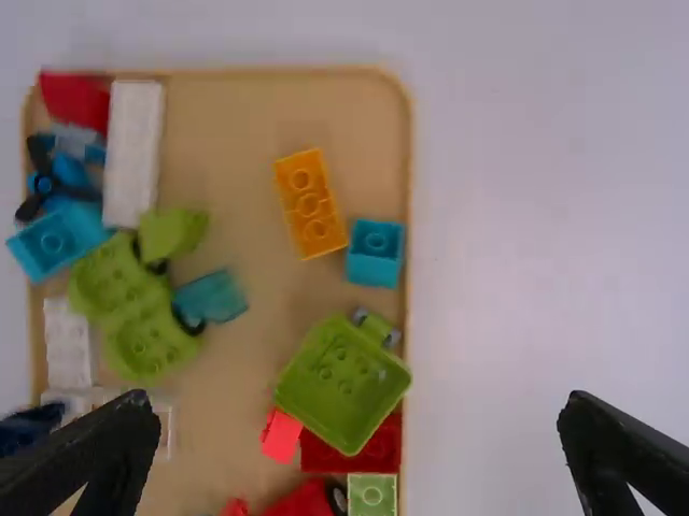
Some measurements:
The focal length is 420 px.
Q: Need to know the nearer one: the pale green block located at column 373, row 496 or the point at column 619, row 420.
Options: the point at column 619, row 420 | the pale green block located at column 373, row 496
A: the point at column 619, row 420
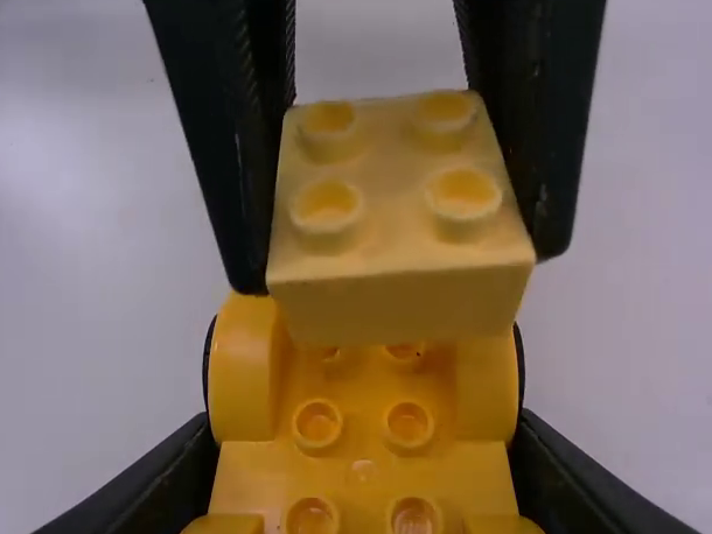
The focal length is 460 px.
Q: Need to know the nearer one: the point at column 8, row 29 or the four-stud yellow brick located at column 391, row 247.
Options: the four-stud yellow brick located at column 391, row 247 | the point at column 8, row 29
A: the four-stud yellow brick located at column 391, row 247
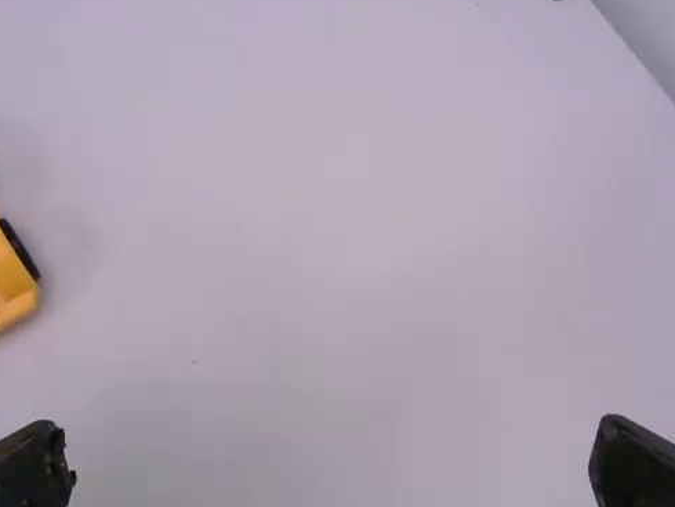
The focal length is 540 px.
Q: Need to know the nearer one: the point at column 541, row 259 or the point at column 211, row 423.
Options: the point at column 541, row 259 | the point at column 211, row 423
A: the point at column 211, row 423
